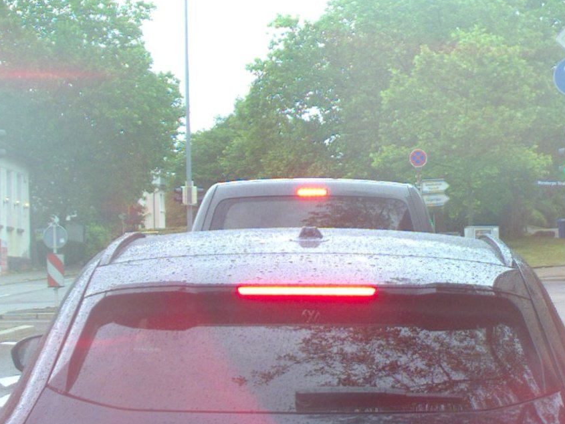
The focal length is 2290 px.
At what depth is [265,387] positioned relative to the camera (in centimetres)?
530

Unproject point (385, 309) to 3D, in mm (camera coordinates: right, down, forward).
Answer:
(250, 236, 5553)

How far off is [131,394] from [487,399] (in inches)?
32.5

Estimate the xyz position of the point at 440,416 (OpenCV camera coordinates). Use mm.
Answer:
(368, 472, 5299)

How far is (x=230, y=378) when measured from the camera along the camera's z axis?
209 inches

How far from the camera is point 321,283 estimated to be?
5.32m

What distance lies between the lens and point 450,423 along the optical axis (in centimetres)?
526

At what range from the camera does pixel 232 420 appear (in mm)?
5329

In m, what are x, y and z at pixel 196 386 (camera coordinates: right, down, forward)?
(-0.20, 0.40, 5.29)

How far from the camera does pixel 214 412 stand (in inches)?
209

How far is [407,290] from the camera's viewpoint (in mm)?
5268

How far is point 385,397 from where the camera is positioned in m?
5.31

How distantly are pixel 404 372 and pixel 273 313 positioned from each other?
39cm

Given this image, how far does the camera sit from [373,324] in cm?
532

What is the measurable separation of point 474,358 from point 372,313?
28 centimetres
